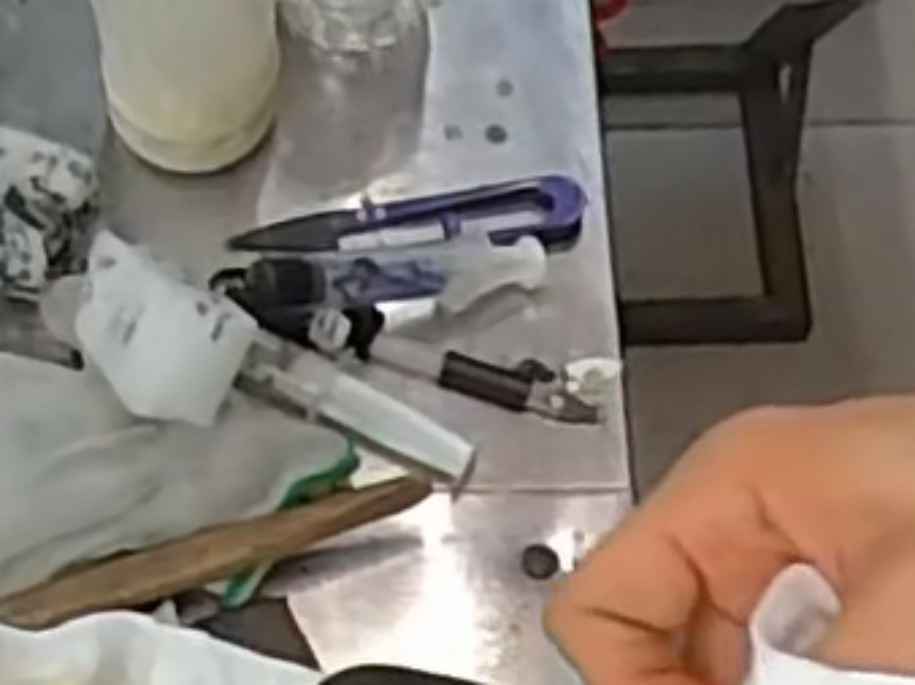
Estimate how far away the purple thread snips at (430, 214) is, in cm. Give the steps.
Edges: (232, 237), (581, 232)
True span ≈ 12.0 cm
Span in pixels = √((581 − 232)² + (237 − 232)²) = 349 px
Focal length ≈ 1630 px
Distance from the camera = focal length × true span / span in pixels = 1630 × 12.0 / 349 = 56.0 cm
